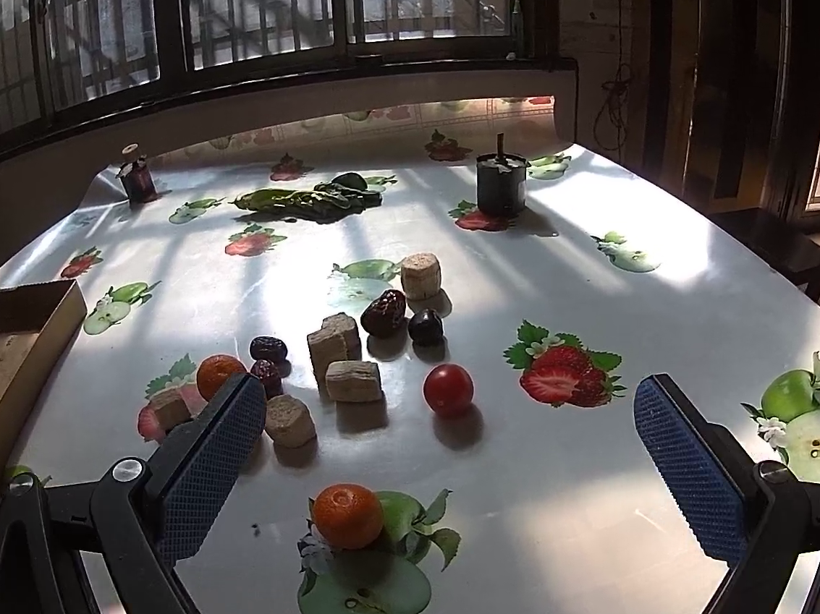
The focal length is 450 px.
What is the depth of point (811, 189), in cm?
196.7
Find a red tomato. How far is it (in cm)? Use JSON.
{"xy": [446, 385], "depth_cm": 24.6}
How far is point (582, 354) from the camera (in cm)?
29.6
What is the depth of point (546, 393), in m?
0.264
